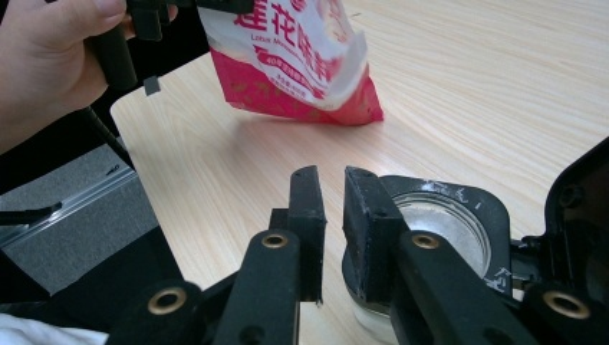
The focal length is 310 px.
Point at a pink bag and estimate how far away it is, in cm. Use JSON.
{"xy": [287, 49], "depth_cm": 24.5}
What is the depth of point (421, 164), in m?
0.283
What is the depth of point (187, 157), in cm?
34.6
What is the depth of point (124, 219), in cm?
111.2
